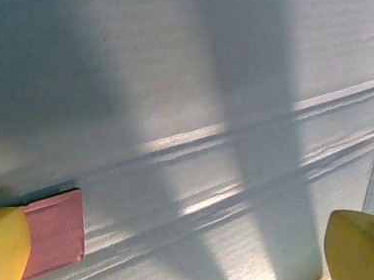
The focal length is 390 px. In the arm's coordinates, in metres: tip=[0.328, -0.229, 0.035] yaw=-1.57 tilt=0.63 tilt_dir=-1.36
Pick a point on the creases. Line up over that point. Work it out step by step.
Creases: at (248, 138)
Going straight down, the gripper lands at: (127, 184)
Error right in the image ≈ 0.048 m
Error up in the image ≈ 0.001 m
Image right, in the arm's axes = (cos(yaw), sin(yaw)) = (cos(-1.57), sin(-1.57)) = (0.001, -1.000)
Image up, in the arm's axes = (-sin(yaw), cos(yaw)) = (1.000, 0.001)
Move = error right · image right + error up · image up = 0.048 · (0.001, -1.000) + 0.001 · (1.000, 0.001) = (0.001, -0.048) m
Goal = tip + move = (0.328, -0.229) + (0.001, -0.048) = (0.329, -0.277) m
Distance to move = √(0.001² + (-0.048)²) = 0.048 m
Already lined up (within 0.02 m)? 0.048 ≥ 0.02, so no
